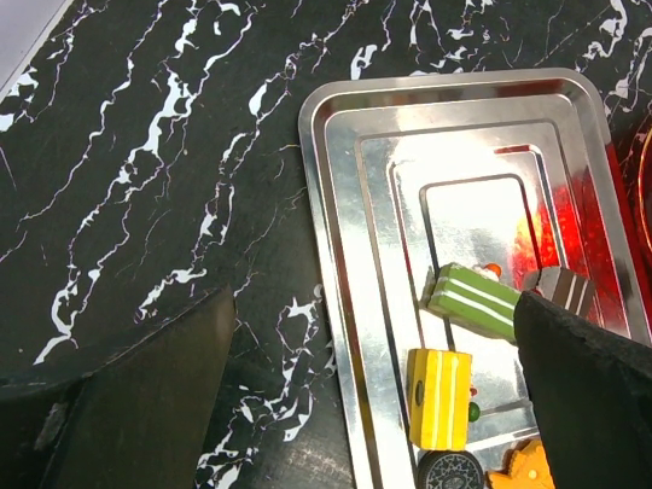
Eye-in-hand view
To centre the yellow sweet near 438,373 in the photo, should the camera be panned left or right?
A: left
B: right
B

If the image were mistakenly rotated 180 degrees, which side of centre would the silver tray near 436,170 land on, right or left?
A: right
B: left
B

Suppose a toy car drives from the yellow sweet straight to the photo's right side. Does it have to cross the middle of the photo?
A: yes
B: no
B

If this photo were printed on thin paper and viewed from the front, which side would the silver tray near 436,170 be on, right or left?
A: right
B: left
A

